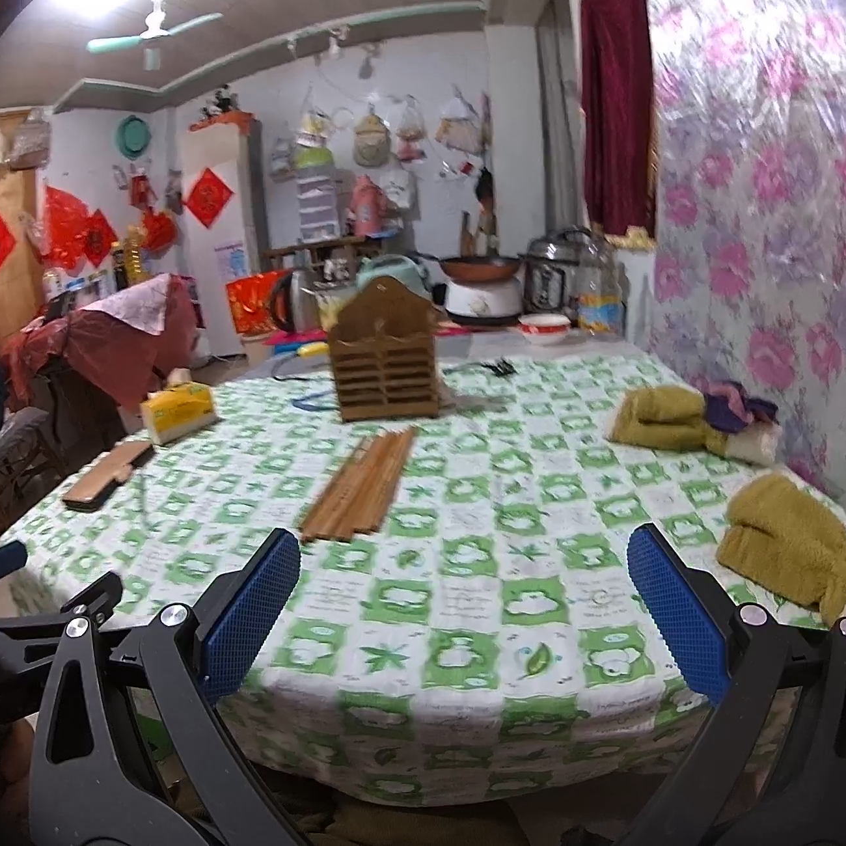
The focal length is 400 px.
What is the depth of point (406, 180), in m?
2.25
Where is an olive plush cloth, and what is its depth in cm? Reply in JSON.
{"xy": [784, 539], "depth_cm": 21.4}
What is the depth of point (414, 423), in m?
0.54
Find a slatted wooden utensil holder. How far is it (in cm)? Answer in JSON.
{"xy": [383, 347], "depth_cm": 51.7}
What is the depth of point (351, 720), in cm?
18.0
